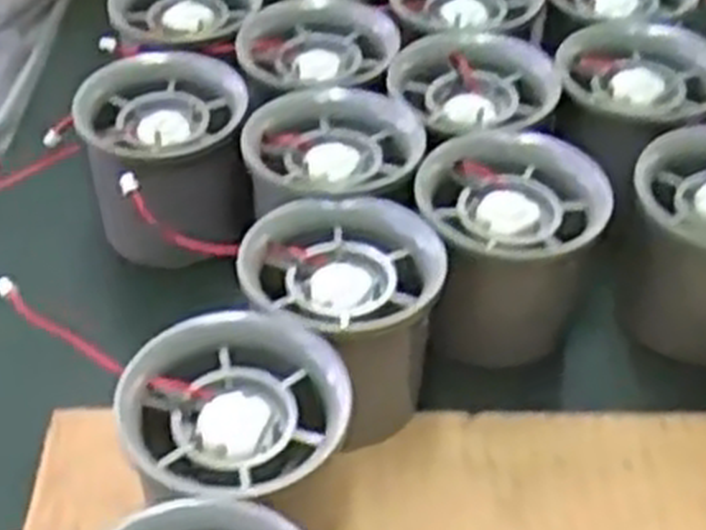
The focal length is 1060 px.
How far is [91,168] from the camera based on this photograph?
0.346 m

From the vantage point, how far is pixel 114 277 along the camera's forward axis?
376mm

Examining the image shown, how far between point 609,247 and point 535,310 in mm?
29

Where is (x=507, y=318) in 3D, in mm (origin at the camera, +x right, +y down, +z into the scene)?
(48, 17, 330)

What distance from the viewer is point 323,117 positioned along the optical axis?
35.0 cm

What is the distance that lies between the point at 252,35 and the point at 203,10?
32 mm

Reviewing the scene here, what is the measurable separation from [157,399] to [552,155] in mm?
146

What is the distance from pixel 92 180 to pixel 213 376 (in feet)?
0.364

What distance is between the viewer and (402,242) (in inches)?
12.06

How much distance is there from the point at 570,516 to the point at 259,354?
98 mm

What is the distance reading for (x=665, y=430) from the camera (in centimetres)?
31.3

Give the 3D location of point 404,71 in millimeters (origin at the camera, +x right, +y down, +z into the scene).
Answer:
(17, -67, 370)

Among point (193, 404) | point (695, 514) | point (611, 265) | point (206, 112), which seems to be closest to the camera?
point (193, 404)

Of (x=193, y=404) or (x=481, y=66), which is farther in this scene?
(x=481, y=66)

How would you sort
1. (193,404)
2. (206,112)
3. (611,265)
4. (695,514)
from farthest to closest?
(206,112)
(611,265)
(695,514)
(193,404)

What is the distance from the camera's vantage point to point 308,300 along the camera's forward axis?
0.958 ft

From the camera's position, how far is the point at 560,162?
0.329 m

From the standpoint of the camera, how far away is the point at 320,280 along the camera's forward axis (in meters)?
0.300

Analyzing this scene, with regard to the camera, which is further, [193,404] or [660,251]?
[660,251]

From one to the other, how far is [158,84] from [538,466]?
0.595 feet

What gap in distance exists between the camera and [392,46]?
373 mm

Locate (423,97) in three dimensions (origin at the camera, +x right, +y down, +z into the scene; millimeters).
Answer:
(24, -57, 366)

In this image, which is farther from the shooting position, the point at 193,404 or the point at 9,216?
the point at 9,216
